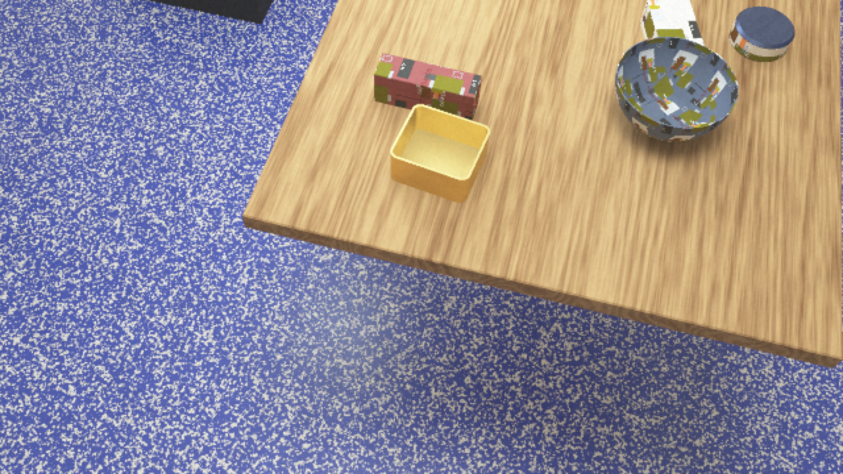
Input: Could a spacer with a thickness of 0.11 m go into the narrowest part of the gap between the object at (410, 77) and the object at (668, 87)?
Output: Yes.
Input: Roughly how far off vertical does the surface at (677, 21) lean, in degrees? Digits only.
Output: 90
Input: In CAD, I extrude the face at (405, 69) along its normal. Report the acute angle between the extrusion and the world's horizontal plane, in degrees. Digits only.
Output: 90
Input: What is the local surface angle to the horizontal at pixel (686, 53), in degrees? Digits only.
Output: 75
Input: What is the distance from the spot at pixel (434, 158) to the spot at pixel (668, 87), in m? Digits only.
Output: 0.35
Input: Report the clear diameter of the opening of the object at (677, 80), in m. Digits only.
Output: 0.15
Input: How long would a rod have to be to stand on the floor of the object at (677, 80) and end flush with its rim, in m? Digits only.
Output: 0.07
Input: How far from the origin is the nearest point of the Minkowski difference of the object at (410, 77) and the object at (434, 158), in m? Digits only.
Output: 0.03
